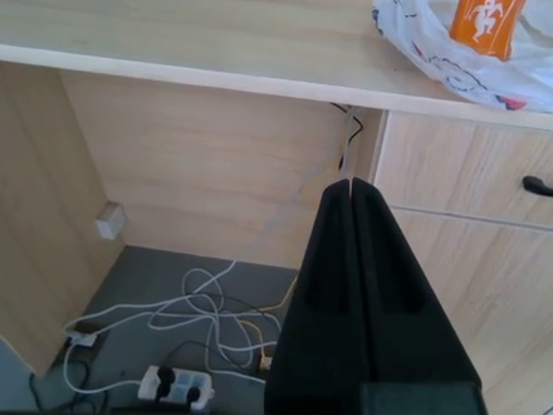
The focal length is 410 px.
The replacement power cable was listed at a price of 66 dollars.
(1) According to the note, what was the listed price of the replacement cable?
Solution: The replacement cable was listed at 66 dollars.
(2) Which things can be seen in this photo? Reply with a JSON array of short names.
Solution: ["wooden desk", "drawer", "black handle", "white plastic bag", "orange item", "cables", "power strip", "black gripper"]
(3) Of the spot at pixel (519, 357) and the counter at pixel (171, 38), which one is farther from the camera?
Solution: The spot at pixel (519, 357) is the farther one.
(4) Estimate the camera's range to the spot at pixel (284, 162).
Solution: The spot at pixel (284, 162) sits about 1100 mm away.
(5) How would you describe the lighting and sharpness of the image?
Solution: The lighting is dim and uneven, and the image is somewhat soft.
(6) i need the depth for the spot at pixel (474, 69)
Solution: 344 mm or so.
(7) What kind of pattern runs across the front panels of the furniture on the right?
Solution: Pale wood grain
